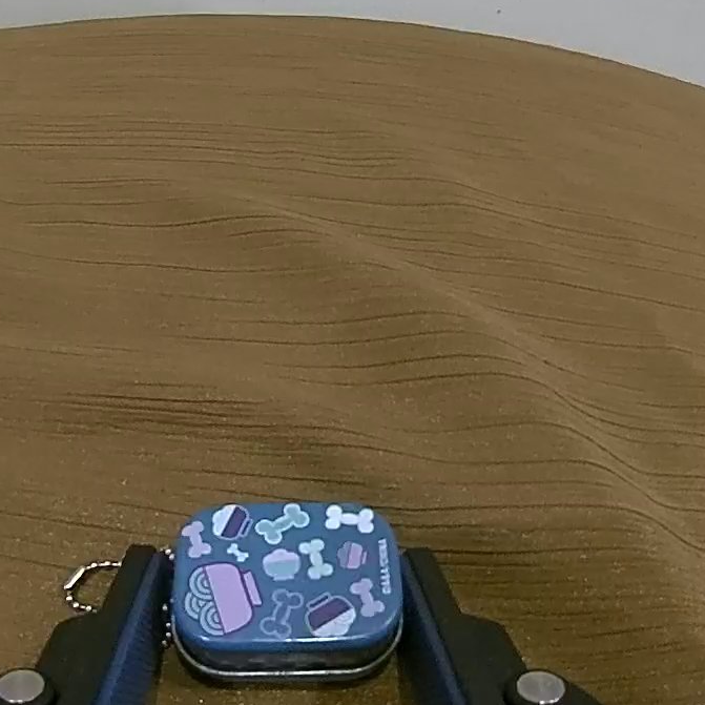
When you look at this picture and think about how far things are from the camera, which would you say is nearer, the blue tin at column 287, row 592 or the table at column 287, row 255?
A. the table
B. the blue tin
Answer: B. the blue tin
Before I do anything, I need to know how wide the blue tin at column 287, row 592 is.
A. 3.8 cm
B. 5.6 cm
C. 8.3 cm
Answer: A. 3.8 cm
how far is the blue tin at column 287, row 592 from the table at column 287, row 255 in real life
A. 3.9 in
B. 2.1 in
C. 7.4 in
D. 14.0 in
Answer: A. 3.9 in
